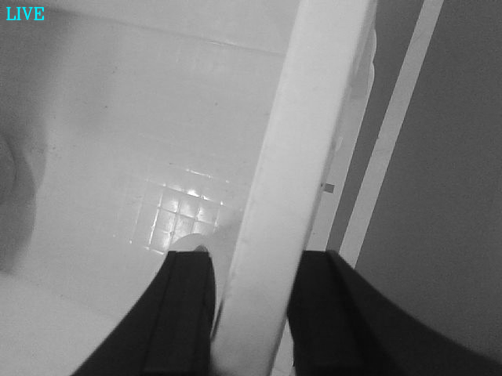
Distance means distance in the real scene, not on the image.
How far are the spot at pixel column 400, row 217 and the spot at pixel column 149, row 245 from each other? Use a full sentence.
The straight-line distance between the spot at pixel column 400, row 217 and the spot at pixel column 149, row 245 is 864 mm.
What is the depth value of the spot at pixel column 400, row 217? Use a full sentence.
The spot at pixel column 400, row 217 is at a depth of 1045 mm.
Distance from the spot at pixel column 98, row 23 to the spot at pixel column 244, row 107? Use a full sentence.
The vector from the spot at pixel column 244, row 107 to the spot at pixel column 98, row 23 has a length of 155 mm.
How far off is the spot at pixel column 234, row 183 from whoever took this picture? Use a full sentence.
The spot at pixel column 234, row 183 sits 330 mm from the camera.
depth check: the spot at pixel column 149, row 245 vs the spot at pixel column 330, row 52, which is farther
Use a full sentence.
Of the spot at pixel column 149, row 245 and the spot at pixel column 330, row 52, the more remote from the camera is the spot at pixel column 149, row 245.
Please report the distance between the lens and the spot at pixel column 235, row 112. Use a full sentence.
The spot at pixel column 235, row 112 sits 327 mm from the camera.
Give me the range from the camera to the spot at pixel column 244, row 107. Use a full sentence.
In this image, the depth of the spot at pixel column 244, row 107 is roughly 327 mm.
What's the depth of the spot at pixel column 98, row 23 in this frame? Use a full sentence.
The range from the camera to the spot at pixel column 98, row 23 is 350 mm.
